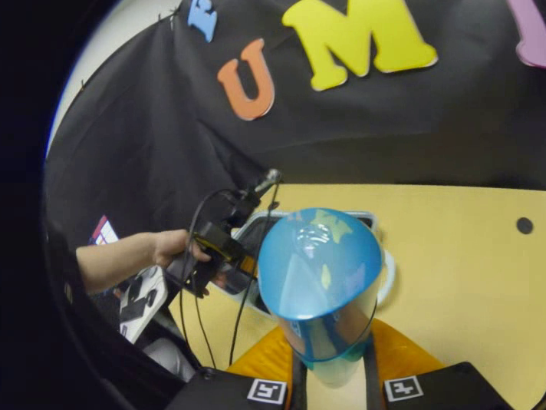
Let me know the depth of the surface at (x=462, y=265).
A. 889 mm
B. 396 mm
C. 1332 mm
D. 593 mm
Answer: B.
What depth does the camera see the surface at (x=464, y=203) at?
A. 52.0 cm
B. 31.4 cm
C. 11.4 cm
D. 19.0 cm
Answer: A.
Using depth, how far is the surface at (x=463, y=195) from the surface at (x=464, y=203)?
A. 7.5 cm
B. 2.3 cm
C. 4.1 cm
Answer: C.
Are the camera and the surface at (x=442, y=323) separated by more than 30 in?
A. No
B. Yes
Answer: A.
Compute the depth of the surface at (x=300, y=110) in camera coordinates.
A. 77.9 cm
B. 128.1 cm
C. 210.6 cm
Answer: A.
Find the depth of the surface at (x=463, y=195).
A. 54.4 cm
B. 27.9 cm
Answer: A.
